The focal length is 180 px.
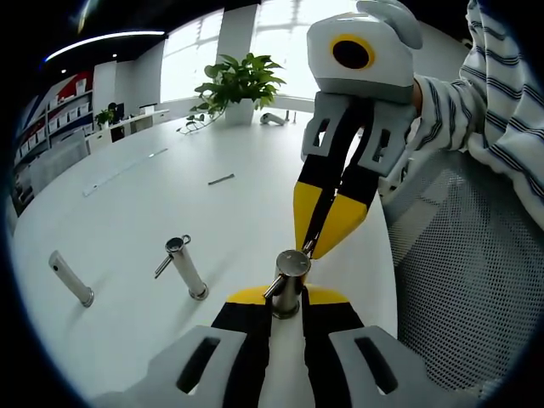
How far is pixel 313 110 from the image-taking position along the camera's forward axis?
6.696 ft

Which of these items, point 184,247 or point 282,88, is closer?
point 184,247

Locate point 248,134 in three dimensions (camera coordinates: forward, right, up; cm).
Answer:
(58.9, -12.6, 25.7)

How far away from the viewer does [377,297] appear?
5.62 inches

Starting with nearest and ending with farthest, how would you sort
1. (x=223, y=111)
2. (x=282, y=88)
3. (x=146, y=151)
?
(x=146, y=151)
(x=223, y=111)
(x=282, y=88)

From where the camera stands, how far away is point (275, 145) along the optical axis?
49.8 cm

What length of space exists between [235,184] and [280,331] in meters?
0.232

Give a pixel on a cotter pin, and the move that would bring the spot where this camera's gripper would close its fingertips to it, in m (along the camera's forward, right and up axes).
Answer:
(307,248), offset (-0.001, 0.011, 0.032)

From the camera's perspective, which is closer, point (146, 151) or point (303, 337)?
point (303, 337)

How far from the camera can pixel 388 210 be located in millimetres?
280

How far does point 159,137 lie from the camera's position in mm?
567

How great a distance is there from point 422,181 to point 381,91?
208 mm

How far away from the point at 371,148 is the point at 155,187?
32.9cm

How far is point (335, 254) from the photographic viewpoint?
0.617ft

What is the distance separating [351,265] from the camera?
176 millimetres

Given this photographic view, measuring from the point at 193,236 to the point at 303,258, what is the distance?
0.142 m

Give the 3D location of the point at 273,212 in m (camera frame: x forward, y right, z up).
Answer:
(0.240, -0.015, -0.006)

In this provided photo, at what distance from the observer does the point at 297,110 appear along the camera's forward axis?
2089 mm
